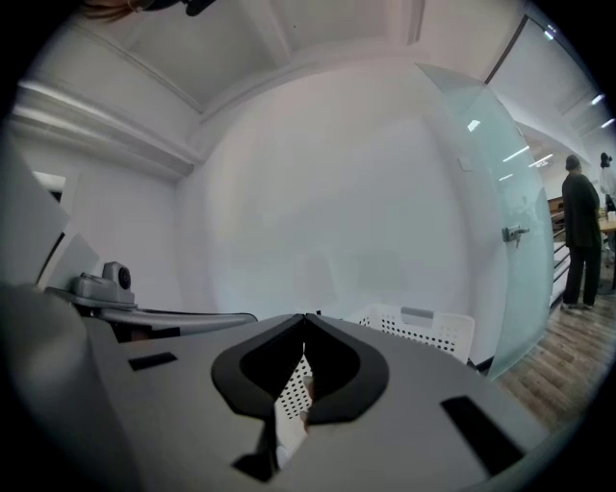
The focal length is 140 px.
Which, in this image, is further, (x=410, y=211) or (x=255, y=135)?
(x=255, y=135)

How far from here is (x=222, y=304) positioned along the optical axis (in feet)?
3.113

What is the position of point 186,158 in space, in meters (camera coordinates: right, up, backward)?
(-1.085, 0.768, -0.948)

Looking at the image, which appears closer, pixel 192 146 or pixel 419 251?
pixel 419 251

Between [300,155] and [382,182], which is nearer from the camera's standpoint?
[382,182]

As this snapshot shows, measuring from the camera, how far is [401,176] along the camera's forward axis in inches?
25.84

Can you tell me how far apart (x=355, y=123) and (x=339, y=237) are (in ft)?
2.345

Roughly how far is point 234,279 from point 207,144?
125.2cm

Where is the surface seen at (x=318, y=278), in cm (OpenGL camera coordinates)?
(3.6, -13.1, -55.1)

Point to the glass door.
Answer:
(527, 269)

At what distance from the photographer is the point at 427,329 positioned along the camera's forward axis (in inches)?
9.43

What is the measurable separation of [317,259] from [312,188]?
1.416 ft

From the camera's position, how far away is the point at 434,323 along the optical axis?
0.229 meters

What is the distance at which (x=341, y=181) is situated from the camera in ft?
2.422

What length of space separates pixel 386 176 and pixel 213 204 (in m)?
1.181

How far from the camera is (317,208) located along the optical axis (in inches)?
30.32

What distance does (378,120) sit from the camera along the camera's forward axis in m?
0.674

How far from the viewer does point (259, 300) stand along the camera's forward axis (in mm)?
862
